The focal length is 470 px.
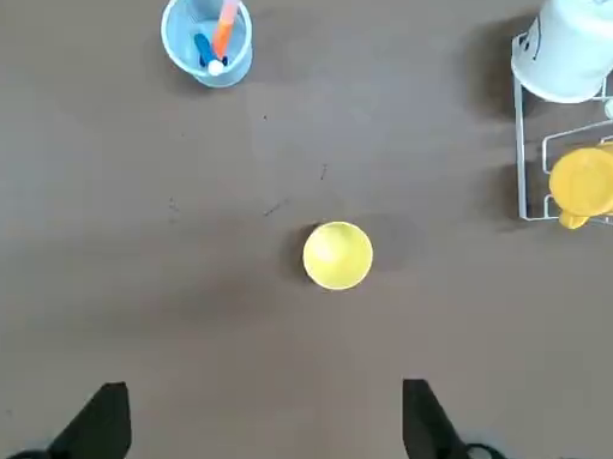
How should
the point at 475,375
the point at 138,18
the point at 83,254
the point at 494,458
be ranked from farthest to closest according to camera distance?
1. the point at 475,375
2. the point at 83,254
3. the point at 138,18
4. the point at 494,458

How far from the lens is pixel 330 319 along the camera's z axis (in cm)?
60.8

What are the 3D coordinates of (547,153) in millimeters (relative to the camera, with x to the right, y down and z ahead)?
(298, -94, 578)

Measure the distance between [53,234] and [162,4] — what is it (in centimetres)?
31.6

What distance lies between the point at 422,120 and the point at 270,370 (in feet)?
1.24

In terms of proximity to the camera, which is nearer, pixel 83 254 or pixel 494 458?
pixel 494 458

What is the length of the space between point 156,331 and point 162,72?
12.93 inches

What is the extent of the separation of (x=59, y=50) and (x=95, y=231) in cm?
22.4

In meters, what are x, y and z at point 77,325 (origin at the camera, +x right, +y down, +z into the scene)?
(-0.299, 0.125, 0.599)

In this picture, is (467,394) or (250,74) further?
(467,394)

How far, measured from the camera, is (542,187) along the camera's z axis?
584mm

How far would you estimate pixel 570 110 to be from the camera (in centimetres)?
57.1

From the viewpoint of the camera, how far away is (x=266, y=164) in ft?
1.89

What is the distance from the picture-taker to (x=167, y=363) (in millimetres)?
611

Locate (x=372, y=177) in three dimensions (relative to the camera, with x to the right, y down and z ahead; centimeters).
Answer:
(8.2, -6.4, 58.1)

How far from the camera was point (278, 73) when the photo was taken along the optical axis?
55.8 cm

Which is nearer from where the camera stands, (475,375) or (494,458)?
(494,458)

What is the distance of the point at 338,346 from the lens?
0.61 metres

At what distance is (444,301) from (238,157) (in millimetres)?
322

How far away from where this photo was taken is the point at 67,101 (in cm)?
55.5

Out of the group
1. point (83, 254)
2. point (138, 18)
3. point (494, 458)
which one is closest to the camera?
point (494, 458)

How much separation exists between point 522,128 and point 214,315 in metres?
0.45

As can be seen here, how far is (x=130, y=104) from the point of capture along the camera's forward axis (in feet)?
1.83
